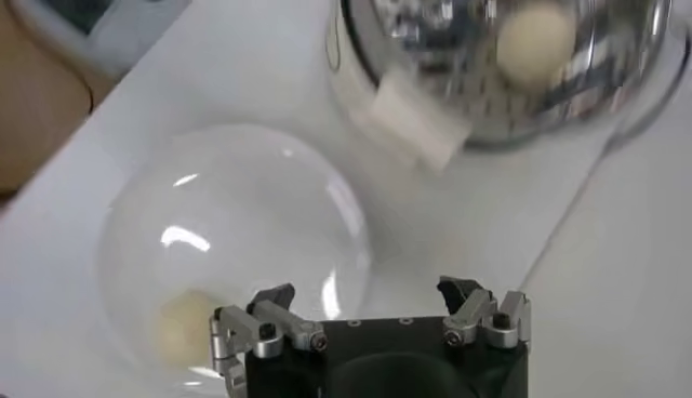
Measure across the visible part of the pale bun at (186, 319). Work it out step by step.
Actual span ~ 8.4 cm
Endpoints: (178, 364), (192, 291)
Span in pixels = sqrt((192 - 178)**2 + (364 - 291)**2) = 74 px
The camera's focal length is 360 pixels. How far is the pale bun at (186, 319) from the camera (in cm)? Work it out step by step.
Distance from the camera = focal length * actual span / span in pixels = 360 * 8.4 / 74 = 40.9 cm
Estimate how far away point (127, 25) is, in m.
0.840
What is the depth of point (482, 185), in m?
0.534
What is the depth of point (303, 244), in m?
0.460
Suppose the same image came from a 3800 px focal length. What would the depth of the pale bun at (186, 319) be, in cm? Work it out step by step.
Distance from the camera = focal length * actual span / span in pixels = 3800 * 8.4 / 74 = 431.4 cm
